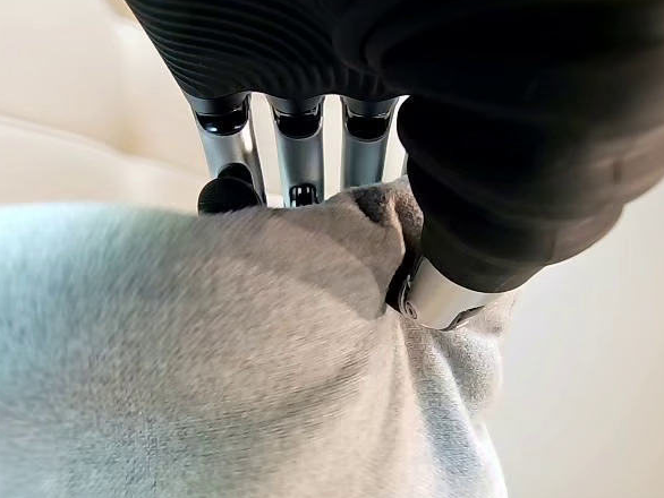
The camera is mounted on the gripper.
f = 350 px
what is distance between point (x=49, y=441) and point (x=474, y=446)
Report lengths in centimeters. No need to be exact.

12 cm

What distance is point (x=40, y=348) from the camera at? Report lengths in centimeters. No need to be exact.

9 cm

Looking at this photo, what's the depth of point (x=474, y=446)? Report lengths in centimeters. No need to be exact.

11 cm

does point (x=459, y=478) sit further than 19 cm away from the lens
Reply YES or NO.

NO

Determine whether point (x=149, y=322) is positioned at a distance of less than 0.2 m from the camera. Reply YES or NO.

YES

